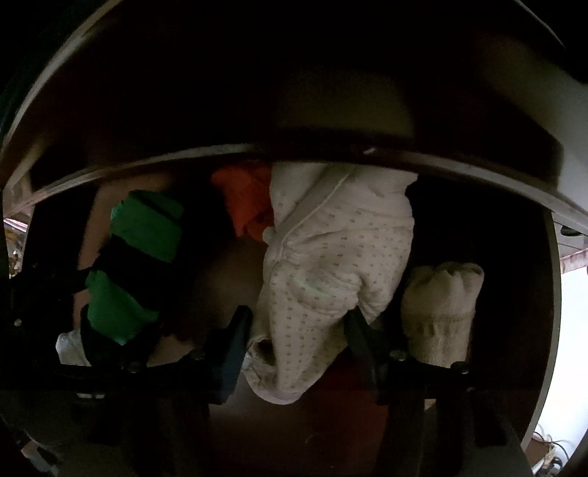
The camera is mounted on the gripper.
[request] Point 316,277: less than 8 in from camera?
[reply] Yes.
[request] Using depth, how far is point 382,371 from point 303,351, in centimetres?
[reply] 4.2 cm.
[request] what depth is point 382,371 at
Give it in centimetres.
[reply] 6.6 cm.
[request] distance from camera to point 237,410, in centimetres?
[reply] 13.0 cm.
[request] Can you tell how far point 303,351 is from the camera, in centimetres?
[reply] 9.9 cm.
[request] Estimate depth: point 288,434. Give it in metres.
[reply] 0.123 m.
